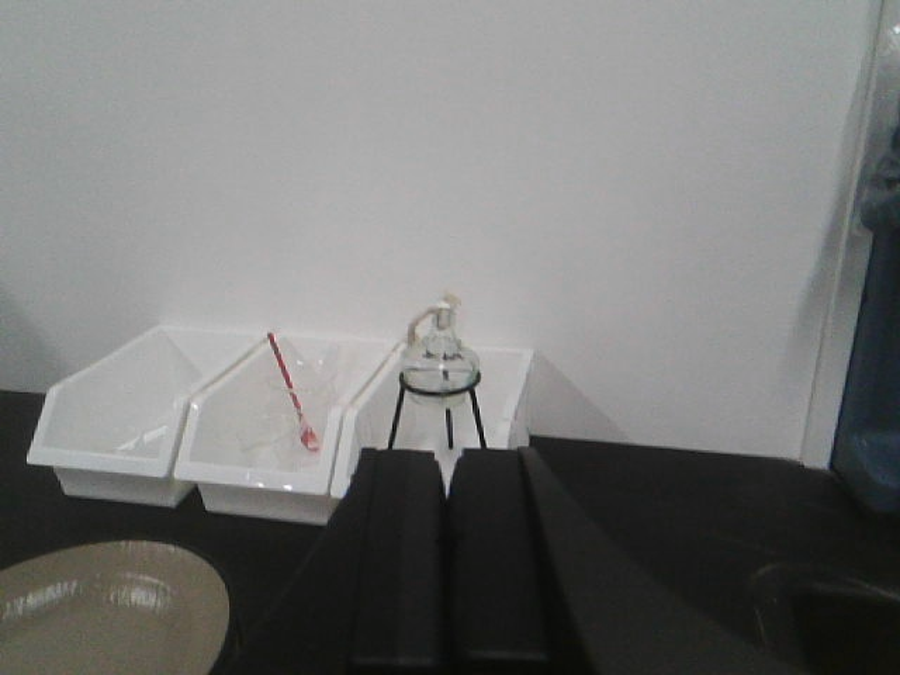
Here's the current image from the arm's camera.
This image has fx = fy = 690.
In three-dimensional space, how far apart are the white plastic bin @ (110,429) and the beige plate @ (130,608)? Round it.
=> approx. 33 cm
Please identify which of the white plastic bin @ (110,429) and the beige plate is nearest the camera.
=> the beige plate
